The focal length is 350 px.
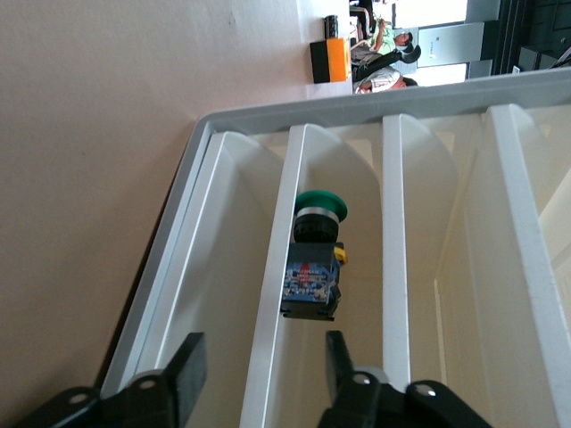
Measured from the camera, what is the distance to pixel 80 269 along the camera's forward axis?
17.4 centimetres

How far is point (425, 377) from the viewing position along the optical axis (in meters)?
0.43

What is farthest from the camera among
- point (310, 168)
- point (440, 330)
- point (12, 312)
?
point (440, 330)

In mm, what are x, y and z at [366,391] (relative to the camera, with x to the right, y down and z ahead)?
(24, 54, 107)

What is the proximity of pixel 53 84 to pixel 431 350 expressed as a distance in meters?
0.47

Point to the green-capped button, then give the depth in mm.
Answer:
(315, 259), 207 mm

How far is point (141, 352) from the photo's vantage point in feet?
0.62

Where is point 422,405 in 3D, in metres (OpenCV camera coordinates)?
(0.038, 0.054, 0.098)

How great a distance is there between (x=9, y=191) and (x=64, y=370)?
88 millimetres

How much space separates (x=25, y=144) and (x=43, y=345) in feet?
0.29

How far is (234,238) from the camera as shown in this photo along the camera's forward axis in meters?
0.28

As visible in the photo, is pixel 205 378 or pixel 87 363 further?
pixel 87 363

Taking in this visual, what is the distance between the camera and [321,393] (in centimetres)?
36.8

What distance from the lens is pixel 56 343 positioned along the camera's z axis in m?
0.16

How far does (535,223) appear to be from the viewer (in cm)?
17.5

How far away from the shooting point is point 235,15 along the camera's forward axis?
347 mm

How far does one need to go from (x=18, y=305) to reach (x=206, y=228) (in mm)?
118

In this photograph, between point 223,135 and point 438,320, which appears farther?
point 438,320
